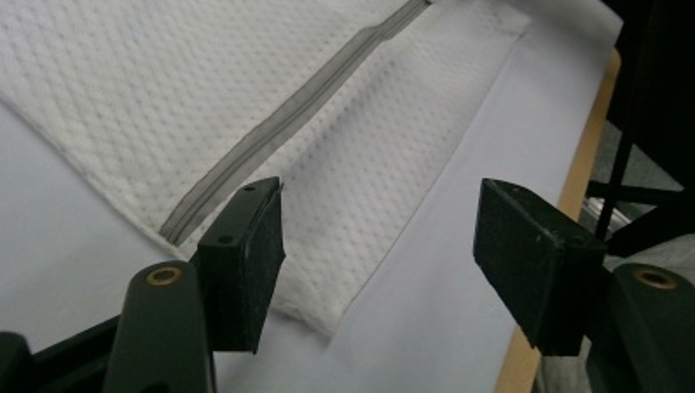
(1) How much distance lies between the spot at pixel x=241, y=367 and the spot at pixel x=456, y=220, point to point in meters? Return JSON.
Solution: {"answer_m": 0.122}
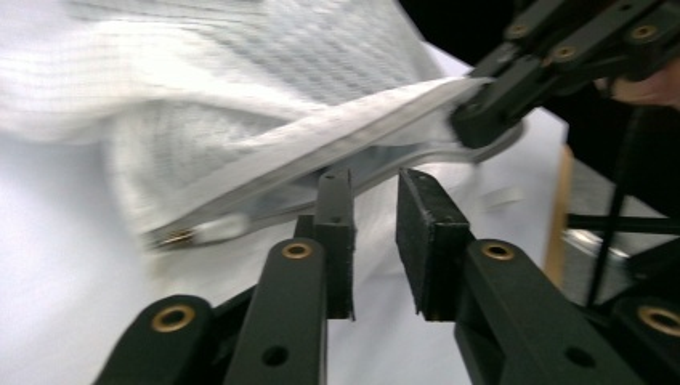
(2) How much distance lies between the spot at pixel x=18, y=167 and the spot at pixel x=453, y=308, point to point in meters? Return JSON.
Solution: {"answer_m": 0.220}
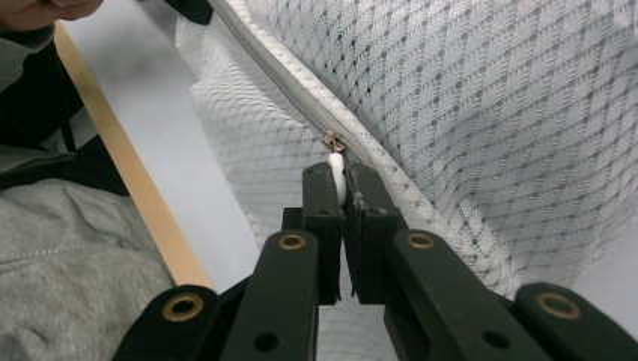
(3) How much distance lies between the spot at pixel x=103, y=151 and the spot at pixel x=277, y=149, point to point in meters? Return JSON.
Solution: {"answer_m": 0.278}
